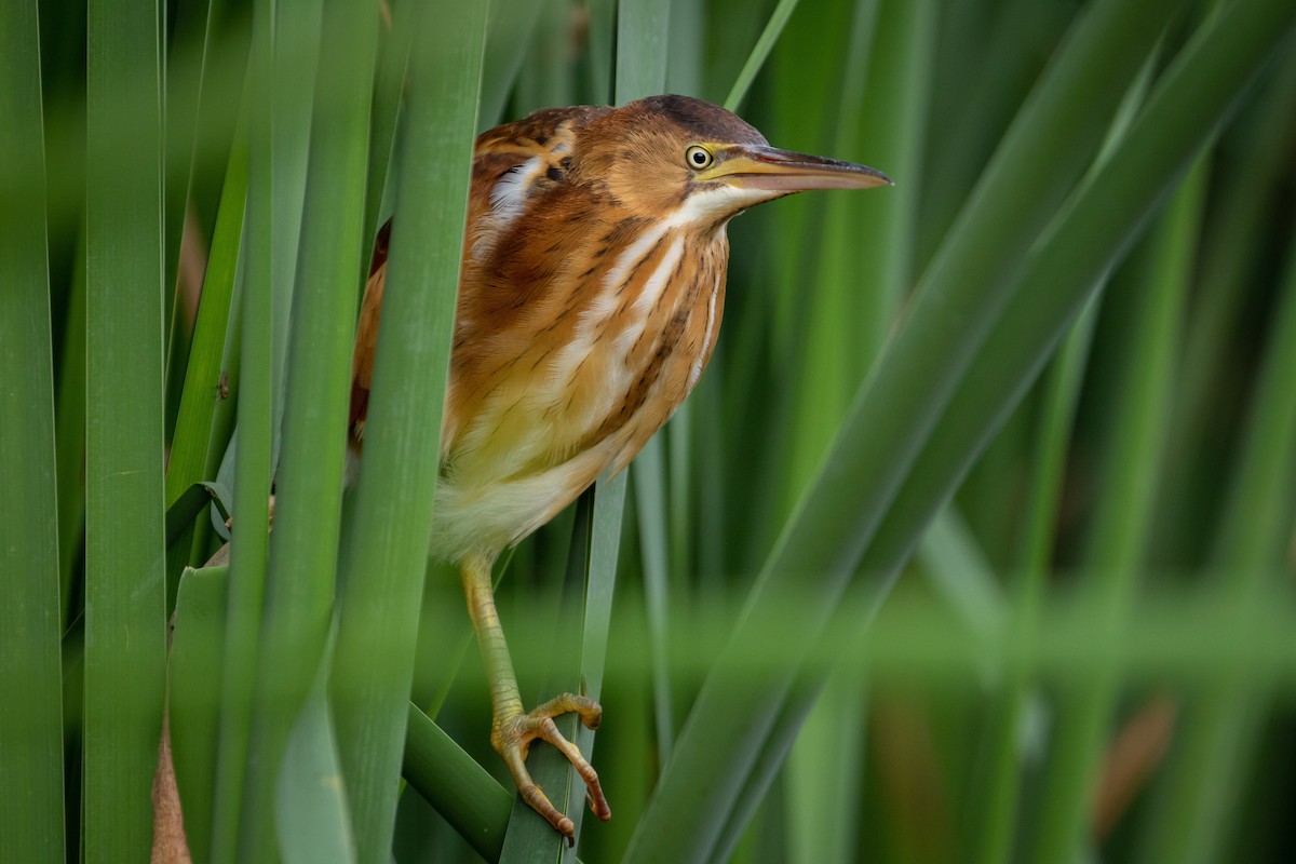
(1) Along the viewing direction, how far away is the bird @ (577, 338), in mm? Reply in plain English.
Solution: From the lens, the bird @ (577, 338) is about 460mm away.
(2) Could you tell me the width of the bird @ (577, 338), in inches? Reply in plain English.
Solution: The bird @ (577, 338) is approximately 3.3in in width.
